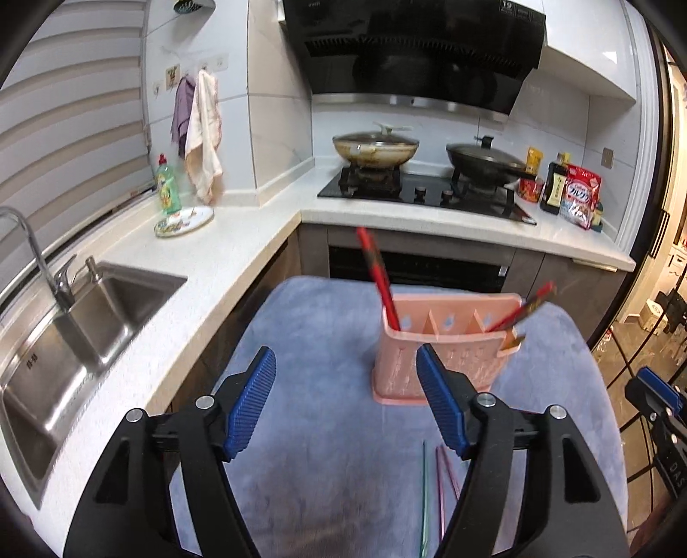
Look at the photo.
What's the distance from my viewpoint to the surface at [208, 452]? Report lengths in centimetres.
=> roughly 5.2 cm
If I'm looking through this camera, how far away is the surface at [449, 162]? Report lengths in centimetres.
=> roughly 110.3 cm
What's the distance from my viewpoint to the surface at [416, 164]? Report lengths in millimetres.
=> roughly 1135 mm
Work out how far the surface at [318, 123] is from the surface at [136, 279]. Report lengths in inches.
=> roughly 41.3 in
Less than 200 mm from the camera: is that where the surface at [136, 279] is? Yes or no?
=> no
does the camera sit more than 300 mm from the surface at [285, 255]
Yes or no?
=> yes
